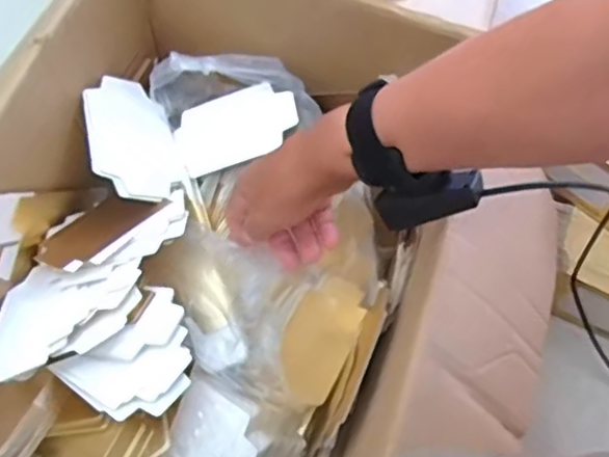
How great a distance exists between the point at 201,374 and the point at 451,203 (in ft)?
0.85

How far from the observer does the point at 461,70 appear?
33.1 cm

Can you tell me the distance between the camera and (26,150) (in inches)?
20.91

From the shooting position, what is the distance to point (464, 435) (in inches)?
17.50

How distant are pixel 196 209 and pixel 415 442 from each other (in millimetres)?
297

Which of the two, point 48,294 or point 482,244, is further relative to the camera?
point 48,294

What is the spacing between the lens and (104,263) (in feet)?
1.73

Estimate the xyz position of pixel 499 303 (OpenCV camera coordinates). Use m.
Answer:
(0.147, 0.057, 0.490)

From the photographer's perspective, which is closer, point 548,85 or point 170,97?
point 548,85

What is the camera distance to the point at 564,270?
2.165ft

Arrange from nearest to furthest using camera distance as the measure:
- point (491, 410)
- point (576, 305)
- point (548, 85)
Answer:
point (548, 85), point (491, 410), point (576, 305)

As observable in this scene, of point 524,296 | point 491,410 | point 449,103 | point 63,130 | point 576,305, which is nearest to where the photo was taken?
point 449,103

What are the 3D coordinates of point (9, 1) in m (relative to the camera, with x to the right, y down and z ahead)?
(-0.384, -0.296, 0.848)

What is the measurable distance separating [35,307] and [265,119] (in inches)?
10.25

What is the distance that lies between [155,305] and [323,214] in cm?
15.8

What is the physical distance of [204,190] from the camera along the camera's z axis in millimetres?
614

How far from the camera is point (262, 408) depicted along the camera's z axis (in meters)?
0.56

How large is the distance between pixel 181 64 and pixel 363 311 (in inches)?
10.82

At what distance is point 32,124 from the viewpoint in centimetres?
53.2

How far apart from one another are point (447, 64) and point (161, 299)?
0.31 metres

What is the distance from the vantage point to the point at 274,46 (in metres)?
0.63

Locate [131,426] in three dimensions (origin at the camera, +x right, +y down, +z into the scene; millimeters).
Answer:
(-135, 155, 508)

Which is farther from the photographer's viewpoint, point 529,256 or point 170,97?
point 170,97
